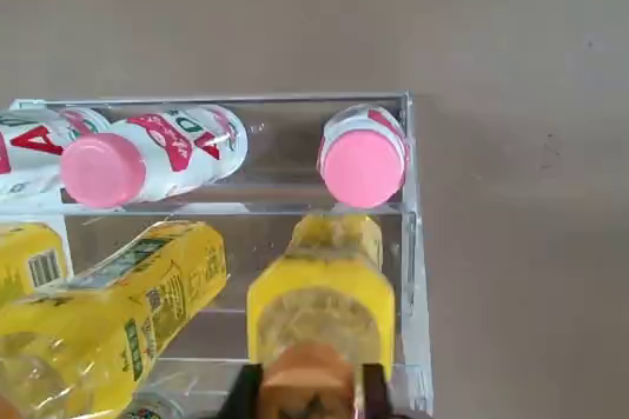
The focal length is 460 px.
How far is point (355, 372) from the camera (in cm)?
14.3
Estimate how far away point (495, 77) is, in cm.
39.9
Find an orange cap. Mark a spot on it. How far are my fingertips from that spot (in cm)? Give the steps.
Where the fingertips would meet: at (315, 383), depth ≈ 15.6 cm
Orange cap: at (306, 397), depth ≈ 13.2 cm
Forward = object depth − fingertip depth = 13.2 − 15.6 = -2.4 cm
Right of the fingertips ≈ -0.1 cm
Down from the fingertips ≈ -0.4 cm
Distance = √(forward² + right² + down²) = √((-2.4)² + (-0.1)² + (-0.4)²) = 2.4 cm
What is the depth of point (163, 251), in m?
0.29
